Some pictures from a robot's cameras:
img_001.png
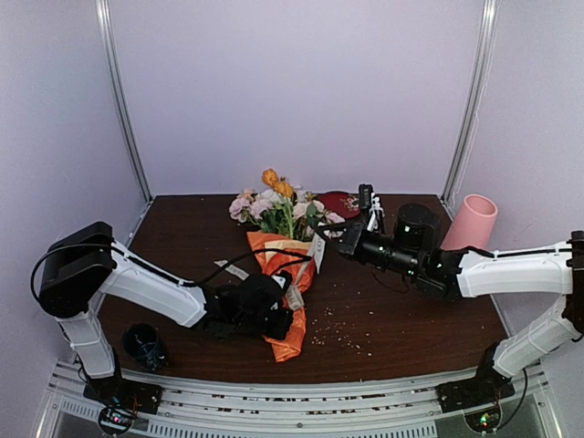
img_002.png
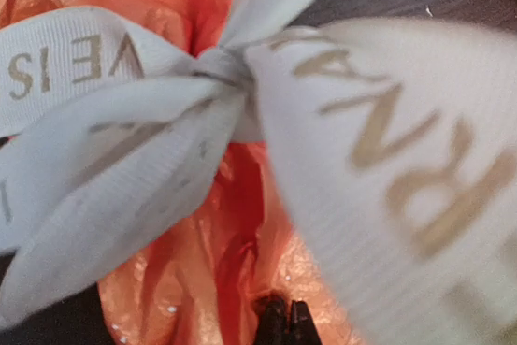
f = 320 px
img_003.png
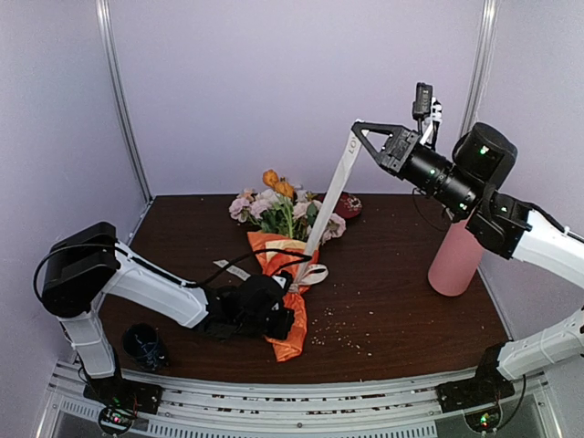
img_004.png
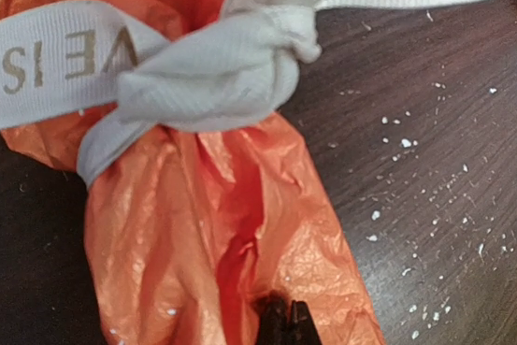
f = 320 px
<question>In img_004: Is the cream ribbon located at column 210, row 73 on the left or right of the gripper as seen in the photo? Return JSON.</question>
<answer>{"answer": "left"}</answer>
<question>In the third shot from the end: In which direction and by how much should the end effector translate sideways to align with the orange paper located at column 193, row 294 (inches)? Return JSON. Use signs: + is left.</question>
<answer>{"left_in": 1.0}</answer>
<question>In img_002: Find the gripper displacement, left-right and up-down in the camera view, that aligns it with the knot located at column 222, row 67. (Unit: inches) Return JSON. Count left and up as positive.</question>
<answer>{"left_in": 0.6, "up_in": 3.0}</answer>
